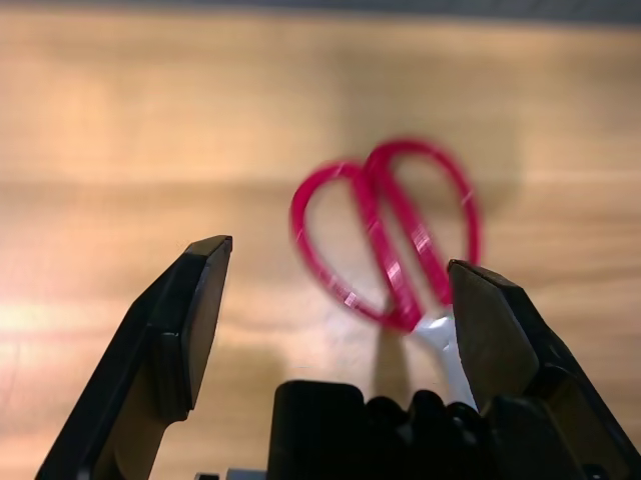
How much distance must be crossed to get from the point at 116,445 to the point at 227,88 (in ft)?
0.590

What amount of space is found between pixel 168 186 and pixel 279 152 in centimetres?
5.5

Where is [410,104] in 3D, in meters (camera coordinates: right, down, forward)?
(0.046, -0.070, 0.199)

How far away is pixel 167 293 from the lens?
0.088 meters

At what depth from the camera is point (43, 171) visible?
0.617 feet

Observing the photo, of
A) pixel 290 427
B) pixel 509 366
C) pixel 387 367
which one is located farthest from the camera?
pixel 387 367

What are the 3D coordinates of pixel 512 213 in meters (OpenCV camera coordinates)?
(0.089, -0.013, 0.181)

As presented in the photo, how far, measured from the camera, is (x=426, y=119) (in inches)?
7.73

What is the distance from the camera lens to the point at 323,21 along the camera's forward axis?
0.215 m

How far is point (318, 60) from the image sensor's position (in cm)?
20.8

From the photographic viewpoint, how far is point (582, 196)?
18.2 centimetres

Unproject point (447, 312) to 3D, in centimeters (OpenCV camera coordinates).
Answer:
(5.4, 3.0, 16.7)

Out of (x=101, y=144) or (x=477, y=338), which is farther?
(x=101, y=144)

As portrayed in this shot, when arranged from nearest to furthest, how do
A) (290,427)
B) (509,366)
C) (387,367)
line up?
(290,427) < (509,366) < (387,367)

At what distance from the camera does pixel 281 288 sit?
0.560ft

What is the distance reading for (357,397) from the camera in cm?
6.6

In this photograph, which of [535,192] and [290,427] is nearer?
[290,427]

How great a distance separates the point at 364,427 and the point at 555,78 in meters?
0.214

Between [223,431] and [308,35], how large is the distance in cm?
19.8

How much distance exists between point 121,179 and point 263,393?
11.9 centimetres

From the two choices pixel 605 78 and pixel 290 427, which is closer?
pixel 290 427

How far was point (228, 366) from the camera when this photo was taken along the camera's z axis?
0.528 ft
